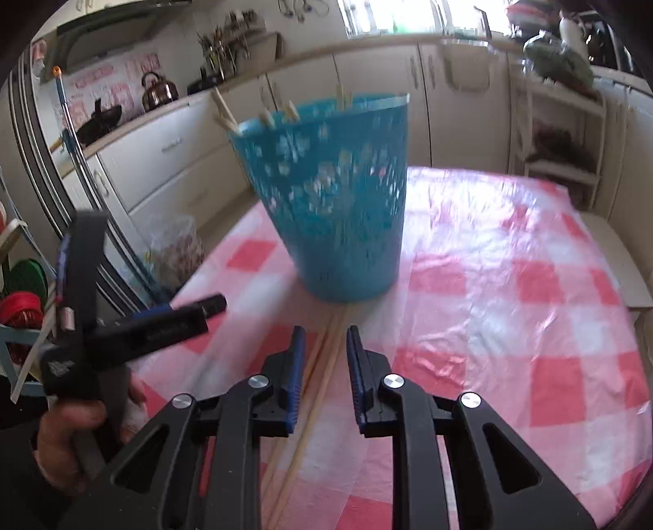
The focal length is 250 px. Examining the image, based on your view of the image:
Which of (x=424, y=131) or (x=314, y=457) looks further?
(x=424, y=131)

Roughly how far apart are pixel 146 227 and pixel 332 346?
1151mm

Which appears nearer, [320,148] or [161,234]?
[320,148]

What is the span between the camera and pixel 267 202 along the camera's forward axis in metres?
0.17

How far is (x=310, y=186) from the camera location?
0.456ft

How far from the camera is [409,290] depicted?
0.722 ft

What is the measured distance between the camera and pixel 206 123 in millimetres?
1113

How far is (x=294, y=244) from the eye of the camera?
18.8 centimetres

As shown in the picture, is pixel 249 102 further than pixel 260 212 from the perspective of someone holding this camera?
Yes

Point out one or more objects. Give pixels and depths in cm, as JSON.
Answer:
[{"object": "blue basket", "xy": [334, 195], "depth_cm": 14.3}, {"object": "bench", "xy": [510, 292], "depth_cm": 18.6}]

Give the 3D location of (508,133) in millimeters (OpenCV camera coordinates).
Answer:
(758, -583, 722)

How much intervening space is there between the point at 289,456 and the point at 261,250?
241 millimetres

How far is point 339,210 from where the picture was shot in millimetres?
151

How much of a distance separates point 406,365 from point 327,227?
11.4cm

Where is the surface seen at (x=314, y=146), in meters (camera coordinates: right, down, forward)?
(-0.007, -0.066, 0.120)

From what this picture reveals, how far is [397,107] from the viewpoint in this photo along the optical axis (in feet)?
0.39

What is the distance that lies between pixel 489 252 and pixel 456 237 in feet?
0.14

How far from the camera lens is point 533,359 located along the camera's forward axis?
0.447 feet
